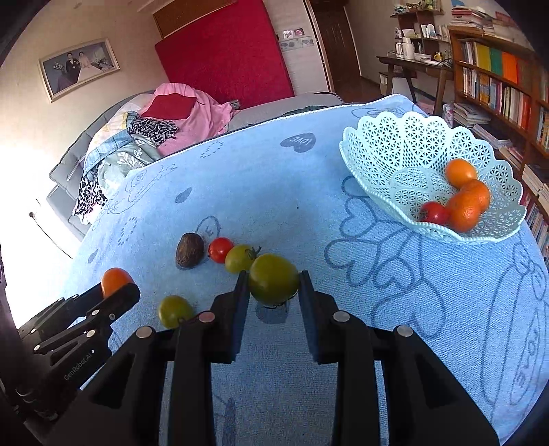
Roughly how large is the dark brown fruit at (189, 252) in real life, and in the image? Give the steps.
Actual size: about 4.0 cm
Opposite edges: (189, 269), (191, 232)
Size in pixels = sqrt((191 - 189)^2 + (269 - 232)^2) = 37 px
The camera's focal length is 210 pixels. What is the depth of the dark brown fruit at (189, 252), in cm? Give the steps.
Distance from the camera = focal length * actual size / size in pixels = 210 * 4.0 / 37 = 22.7 cm
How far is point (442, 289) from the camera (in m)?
0.122
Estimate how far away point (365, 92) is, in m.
2.879
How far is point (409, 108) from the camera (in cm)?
33.4
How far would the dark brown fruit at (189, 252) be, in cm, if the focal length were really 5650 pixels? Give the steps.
Distance from the camera = focal length * actual size / size in pixels = 5650 * 4.0 / 37 = 610.8 cm
